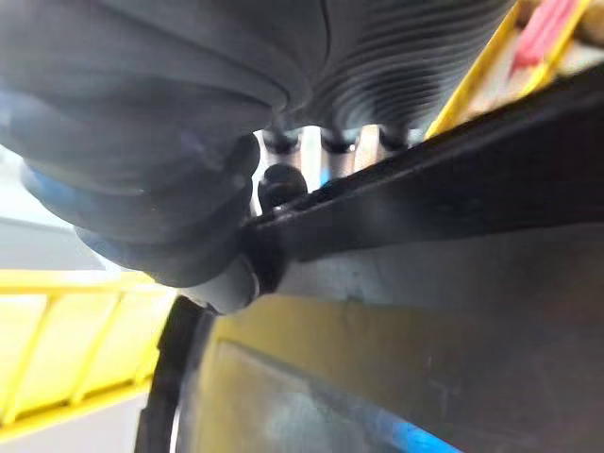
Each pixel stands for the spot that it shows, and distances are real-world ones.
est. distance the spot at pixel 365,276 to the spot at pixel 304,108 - 4.6 cm
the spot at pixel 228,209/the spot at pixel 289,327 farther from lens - The spot at pixel 289,327
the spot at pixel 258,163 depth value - 6.4 cm
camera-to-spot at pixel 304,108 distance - 7.4 cm
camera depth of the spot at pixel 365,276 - 7.2 cm
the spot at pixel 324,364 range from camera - 8.6 cm
